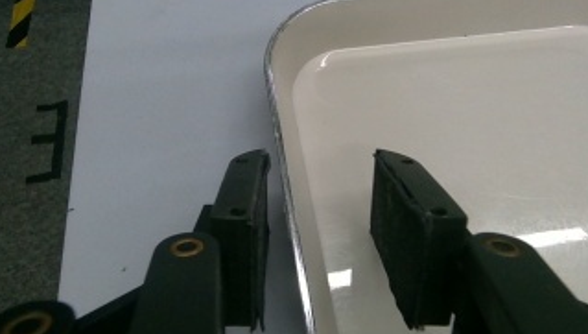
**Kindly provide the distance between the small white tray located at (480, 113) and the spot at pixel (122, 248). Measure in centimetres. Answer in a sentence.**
The distance separating the small white tray located at (480, 113) and the spot at pixel (122, 248) is roughly 11.8 centimetres.

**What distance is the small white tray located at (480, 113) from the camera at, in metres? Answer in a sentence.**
The small white tray located at (480, 113) sits 0.133 metres from the camera.

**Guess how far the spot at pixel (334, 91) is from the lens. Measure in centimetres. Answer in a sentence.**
The range from the camera to the spot at pixel (334, 91) is 13.5 centimetres.

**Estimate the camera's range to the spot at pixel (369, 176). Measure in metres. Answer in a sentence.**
From where the picture was taken, the spot at pixel (369, 176) is about 0.121 metres away.

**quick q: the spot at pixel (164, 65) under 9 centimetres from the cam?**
No.

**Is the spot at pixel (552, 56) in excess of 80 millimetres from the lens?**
Yes.

